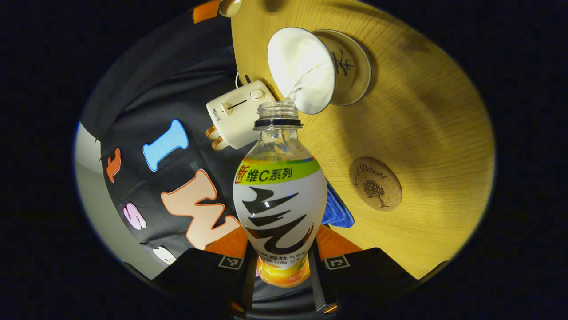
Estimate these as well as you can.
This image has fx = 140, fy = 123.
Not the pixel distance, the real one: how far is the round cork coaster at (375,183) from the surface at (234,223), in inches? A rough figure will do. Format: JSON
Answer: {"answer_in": 23}
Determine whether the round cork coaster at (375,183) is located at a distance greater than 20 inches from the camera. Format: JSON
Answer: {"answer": false}
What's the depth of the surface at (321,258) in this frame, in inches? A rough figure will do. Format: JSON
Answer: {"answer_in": 3}
